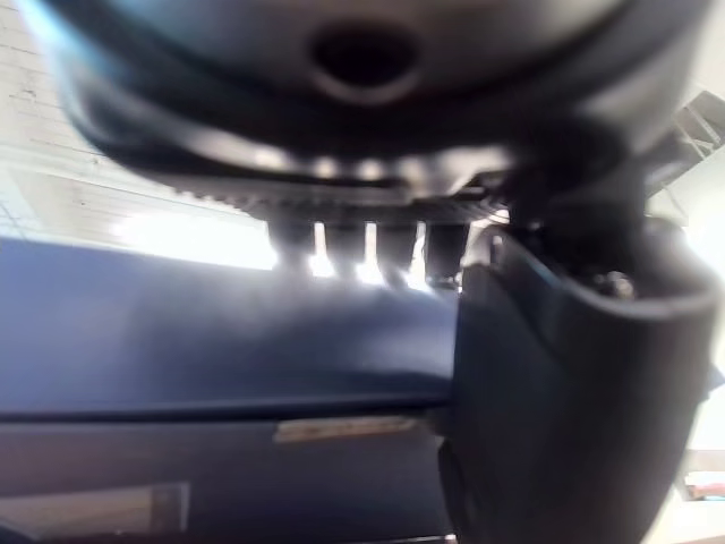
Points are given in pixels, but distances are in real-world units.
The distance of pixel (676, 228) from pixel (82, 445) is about 11.3 centimeters.
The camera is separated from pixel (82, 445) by 6.7 centimeters.
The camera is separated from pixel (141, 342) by 7.2 centimeters.
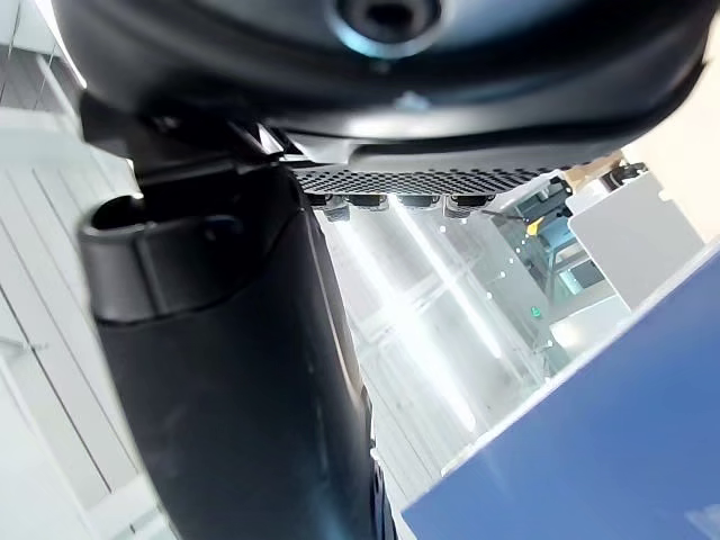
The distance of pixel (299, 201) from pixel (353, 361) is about 4.3 centimeters.
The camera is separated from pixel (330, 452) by 6.7 centimeters.
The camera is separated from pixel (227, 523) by 6.6 centimeters.
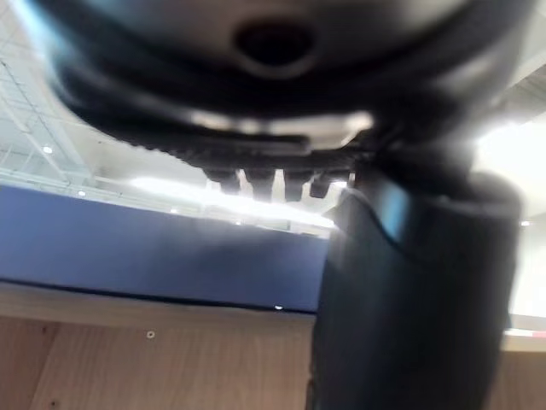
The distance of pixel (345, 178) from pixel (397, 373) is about 5.0 centimeters.
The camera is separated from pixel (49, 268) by 10.6 centimeters.
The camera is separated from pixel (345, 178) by 7.3 centimeters.
